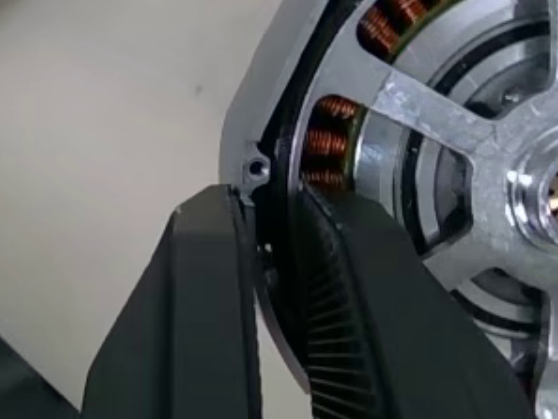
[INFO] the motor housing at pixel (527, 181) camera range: 3.8 in
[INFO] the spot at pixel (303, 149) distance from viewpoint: 3.8 in
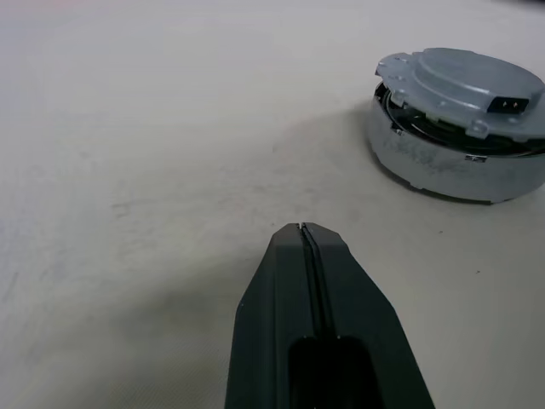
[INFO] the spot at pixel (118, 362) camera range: 4.1 in
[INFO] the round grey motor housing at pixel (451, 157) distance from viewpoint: 5.7 in
